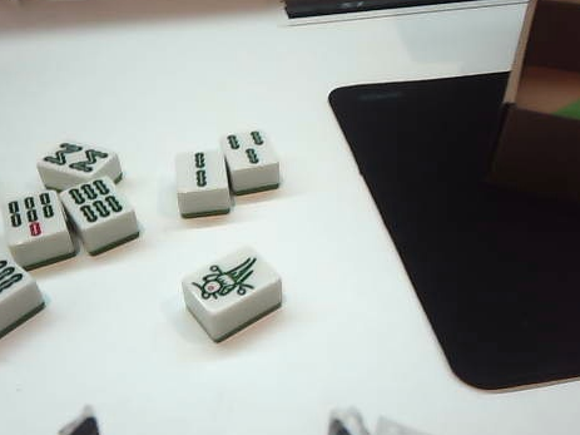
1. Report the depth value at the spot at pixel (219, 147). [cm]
41.9 cm
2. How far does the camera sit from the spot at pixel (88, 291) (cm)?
31.1 cm
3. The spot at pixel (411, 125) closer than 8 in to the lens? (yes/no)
no
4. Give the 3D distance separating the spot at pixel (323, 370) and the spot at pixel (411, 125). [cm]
22.7 cm
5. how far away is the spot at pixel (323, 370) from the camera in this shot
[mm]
274 mm
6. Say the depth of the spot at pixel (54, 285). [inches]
12.4 in
